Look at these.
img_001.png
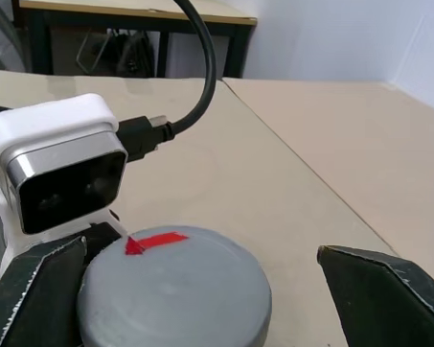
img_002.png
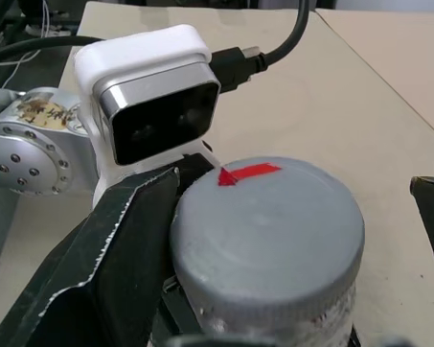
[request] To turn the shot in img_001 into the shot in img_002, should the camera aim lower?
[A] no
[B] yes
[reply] B
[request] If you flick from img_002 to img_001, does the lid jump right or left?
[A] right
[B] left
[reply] B
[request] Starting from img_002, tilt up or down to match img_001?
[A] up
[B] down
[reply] A
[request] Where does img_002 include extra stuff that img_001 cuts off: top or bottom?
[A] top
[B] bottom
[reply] B
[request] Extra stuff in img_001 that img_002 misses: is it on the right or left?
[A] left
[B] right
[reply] B
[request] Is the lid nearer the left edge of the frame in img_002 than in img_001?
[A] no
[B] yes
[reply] A
